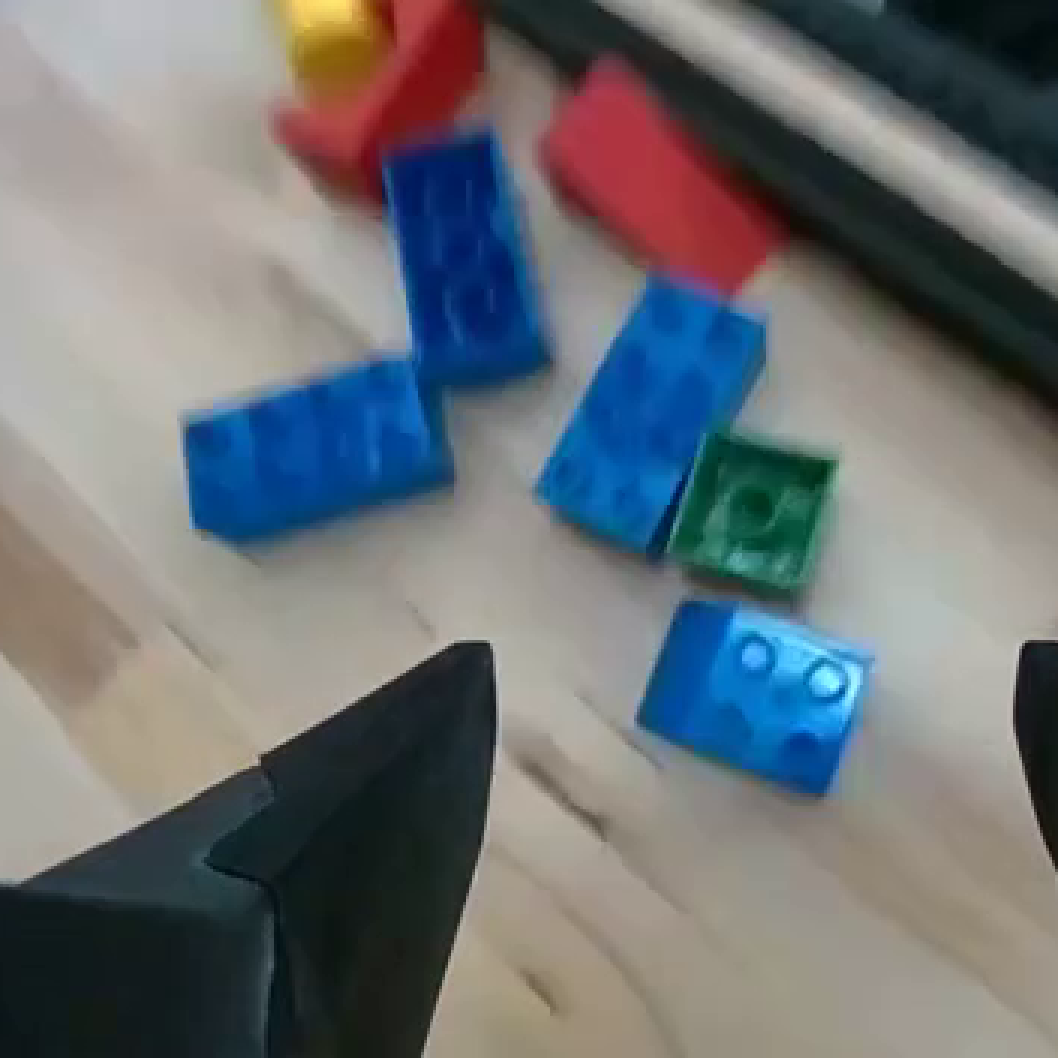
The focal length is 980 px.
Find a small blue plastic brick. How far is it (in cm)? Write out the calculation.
Pixel: (755, 692)
Edges: (661, 655), (852, 729)
Size in the image = sqrt((852 - 661)^2 + (729 - 655)^2) = 205 px
Physical size ≈ 4.5 cm
Depth = focal length * physical size / size in the image = 980 * 4.5 / 205 = 21.5 cm
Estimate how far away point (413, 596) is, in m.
0.25
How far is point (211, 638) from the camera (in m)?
0.25
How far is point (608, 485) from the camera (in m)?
0.23
